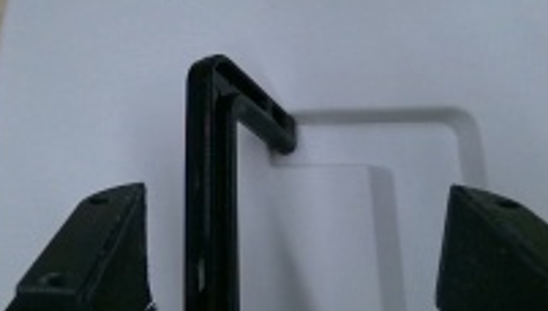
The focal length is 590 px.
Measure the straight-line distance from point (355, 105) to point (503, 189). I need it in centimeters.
4.7
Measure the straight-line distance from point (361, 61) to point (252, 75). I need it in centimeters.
3.3
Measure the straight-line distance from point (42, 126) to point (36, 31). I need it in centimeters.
3.2
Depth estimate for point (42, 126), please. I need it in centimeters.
16.9
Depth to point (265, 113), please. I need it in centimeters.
14.1
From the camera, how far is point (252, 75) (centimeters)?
17.6
